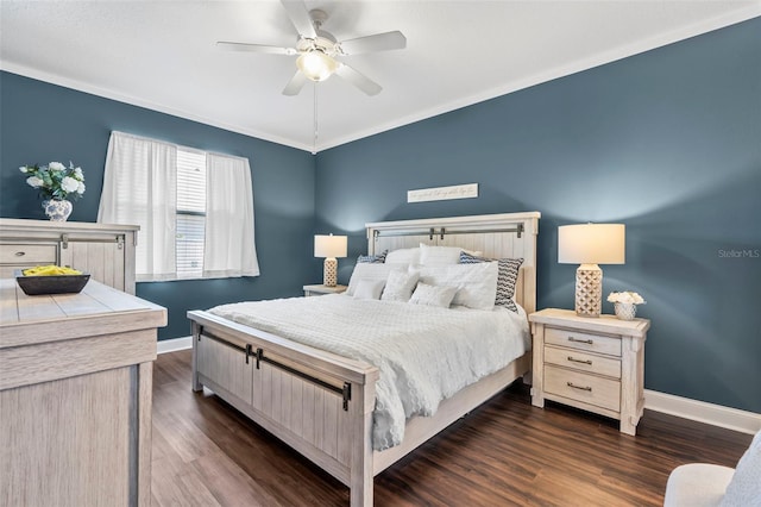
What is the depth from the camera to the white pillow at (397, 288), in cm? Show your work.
Edge pixels: (381, 299), (418, 272)
True size across the view ≈ 42.1 cm
Size in pixels = √((418 − 381)² + (299 − 272)²) = 46 px
Focal length ≈ 350 px
Distance from the camera = focal length × true size / size in pixels = 350 × 42.1 / 46 = 320.3 cm
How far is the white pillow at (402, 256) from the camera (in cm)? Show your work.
Edge pixels: (386, 256), (419, 256)
True size across the view ≈ 35.6 cm
Size in pixels = 419 − 386 = 33 px
Distance from the camera = focal length × true size / size in pixels = 350 × 35.6 / 33 = 377.6 cm
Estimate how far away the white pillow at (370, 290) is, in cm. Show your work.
Edge pixels: (354, 288), (383, 290)
True size across the view ≈ 27.1 cm
Size in pixels = √((383 − 354)² + (290 − 288)²) = 29 px
Distance from the camera = focal length × true size / size in pixels = 350 × 27.1 / 29 = 327.1 cm
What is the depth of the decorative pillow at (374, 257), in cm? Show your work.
Edge pixels: (357, 261), (387, 256)
True size across the view ≈ 35.7 cm
Size in pixels = √((387 − 357)² + (261 − 256)²) = 30 px
Distance from the camera = focal length × true size / size in pixels = 350 × 35.7 / 30 = 416.5 cm
